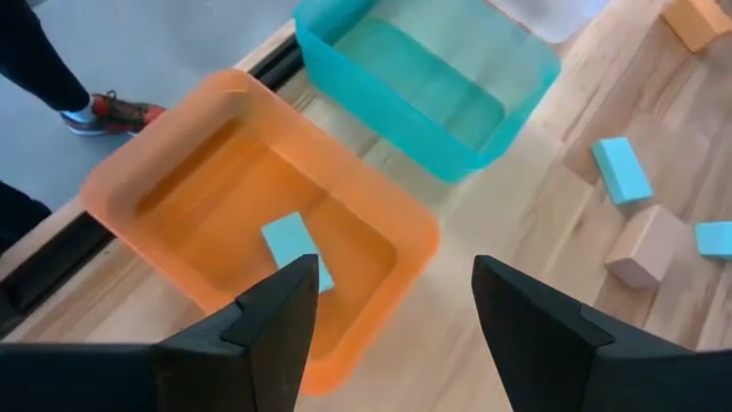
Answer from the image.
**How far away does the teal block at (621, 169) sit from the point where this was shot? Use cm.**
33.0 cm

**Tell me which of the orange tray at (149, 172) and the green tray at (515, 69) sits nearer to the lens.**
the orange tray

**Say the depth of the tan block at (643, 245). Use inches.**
11.4 in

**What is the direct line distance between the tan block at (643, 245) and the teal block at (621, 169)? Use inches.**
3.0 in

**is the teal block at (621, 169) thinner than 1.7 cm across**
no

